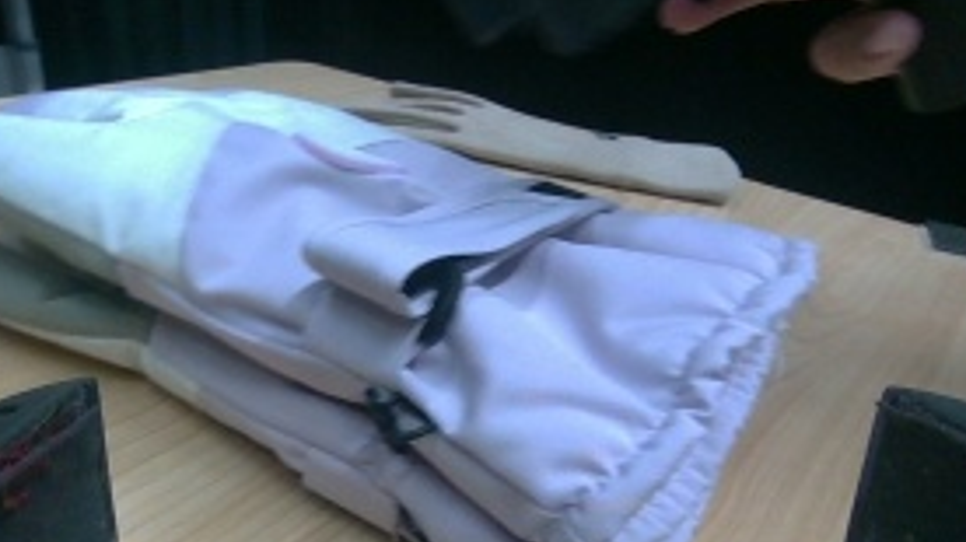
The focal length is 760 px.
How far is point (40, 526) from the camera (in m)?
0.071
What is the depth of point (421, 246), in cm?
14.5
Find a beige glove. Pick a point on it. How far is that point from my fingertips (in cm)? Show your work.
Where the fingertips would meet: at (474, 435), depth ~ 11.4 cm
Beige glove: at (449, 117), depth ~ 46.3 cm
Ahead = object depth - fingertip depth = 46.3 - 11.4 = 34.9 cm
Right of the fingertips ~ 1.5 cm
Down from the fingertips ~ -17.1 cm
Straight-line distance = sqrt(ahead**2 + right**2 + down**2) = sqrt(34.9**2 + 1.5**2 + (-17.1)**2) = 38.9 cm
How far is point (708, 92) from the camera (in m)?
0.542
